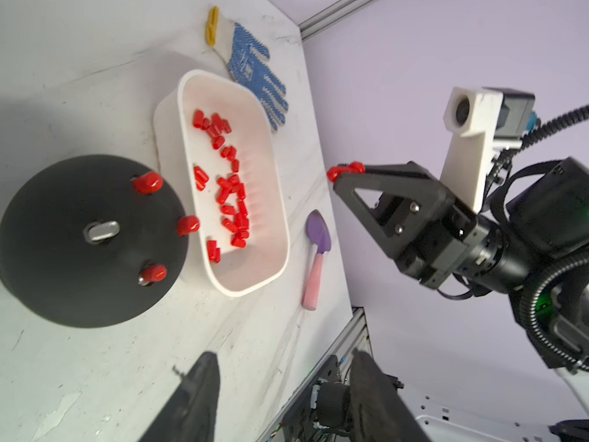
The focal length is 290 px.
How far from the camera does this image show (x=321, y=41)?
76.9 cm

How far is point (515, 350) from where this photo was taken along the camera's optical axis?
2.172 ft

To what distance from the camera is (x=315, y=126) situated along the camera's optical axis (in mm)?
726

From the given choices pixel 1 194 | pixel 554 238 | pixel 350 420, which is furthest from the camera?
pixel 350 420

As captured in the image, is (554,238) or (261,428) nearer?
(554,238)

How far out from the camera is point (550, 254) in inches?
9.96

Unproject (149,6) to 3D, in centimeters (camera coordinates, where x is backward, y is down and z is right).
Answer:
(-35.3, -25.5, -18.3)

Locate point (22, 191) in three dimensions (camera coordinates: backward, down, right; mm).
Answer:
(-179, -18, -169)

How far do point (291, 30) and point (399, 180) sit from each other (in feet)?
2.052

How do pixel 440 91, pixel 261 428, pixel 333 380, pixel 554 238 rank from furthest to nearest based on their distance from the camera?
pixel 440 91, pixel 333 380, pixel 261 428, pixel 554 238

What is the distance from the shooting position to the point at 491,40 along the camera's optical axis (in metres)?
0.594

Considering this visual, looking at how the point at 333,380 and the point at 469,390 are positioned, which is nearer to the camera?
the point at 333,380

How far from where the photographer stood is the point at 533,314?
26.4 centimetres

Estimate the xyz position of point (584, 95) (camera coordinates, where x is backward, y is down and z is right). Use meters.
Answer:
(-0.539, -0.219, 0.538)

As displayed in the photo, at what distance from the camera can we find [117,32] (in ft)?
1.025

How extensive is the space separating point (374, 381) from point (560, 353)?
29.2cm

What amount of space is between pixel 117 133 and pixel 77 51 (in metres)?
0.079

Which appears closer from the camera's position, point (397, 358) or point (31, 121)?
point (31, 121)

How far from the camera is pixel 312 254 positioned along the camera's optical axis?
623 mm

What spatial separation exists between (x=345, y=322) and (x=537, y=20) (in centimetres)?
70.3

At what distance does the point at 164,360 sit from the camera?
1.040 ft

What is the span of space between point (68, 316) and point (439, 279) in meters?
0.257

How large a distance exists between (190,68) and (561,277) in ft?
1.537
